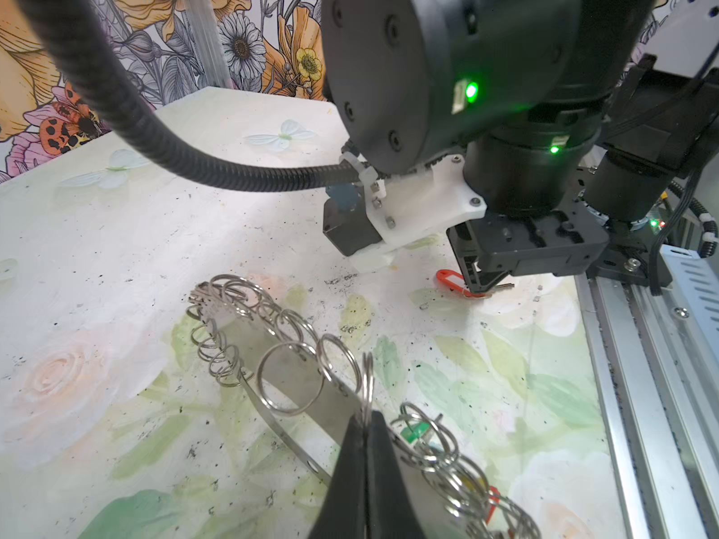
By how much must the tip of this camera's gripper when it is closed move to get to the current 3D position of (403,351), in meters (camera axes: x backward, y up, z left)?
(-0.144, -0.012, -0.033)

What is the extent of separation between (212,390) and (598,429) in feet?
0.872

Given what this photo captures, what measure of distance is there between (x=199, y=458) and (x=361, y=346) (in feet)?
0.403

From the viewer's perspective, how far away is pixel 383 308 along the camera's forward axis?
10.50 inches

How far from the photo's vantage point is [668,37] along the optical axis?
0.725 feet

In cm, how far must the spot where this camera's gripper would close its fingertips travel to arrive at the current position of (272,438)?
13.0

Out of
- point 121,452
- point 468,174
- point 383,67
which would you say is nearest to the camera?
point 383,67

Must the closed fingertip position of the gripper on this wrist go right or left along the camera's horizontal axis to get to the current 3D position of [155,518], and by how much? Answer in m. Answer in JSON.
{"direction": "left", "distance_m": 0.114}

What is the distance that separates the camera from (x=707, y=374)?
224 millimetres

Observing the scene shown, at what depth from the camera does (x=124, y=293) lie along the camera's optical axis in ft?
0.931

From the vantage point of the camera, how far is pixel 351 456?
77 mm

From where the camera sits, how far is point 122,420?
21.0cm

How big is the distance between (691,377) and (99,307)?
482mm

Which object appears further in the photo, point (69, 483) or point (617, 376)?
point (617, 376)

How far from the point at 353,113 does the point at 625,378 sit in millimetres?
267

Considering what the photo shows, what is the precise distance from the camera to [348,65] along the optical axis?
0.324 feet

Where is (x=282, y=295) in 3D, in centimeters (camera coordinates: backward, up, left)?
(-27.8, -2.1, 7.0)

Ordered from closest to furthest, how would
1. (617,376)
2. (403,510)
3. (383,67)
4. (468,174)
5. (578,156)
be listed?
(403,510) < (383,67) < (578,156) < (468,174) < (617,376)

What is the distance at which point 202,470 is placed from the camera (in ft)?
0.622

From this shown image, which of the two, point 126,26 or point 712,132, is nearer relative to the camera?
point 712,132

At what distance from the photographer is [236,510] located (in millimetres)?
176

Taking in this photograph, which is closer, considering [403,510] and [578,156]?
[403,510]

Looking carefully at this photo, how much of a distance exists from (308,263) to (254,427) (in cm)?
14.5

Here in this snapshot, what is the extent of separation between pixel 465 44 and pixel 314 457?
20.8 cm

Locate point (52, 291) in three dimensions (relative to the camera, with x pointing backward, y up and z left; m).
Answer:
(-0.286, -0.019, 0.282)

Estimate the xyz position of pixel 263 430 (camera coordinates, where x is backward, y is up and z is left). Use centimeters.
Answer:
(-20.3, -9.8, 6.3)

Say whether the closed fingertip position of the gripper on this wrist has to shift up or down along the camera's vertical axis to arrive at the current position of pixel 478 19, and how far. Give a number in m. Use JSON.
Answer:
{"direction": "up", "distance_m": 0.103}
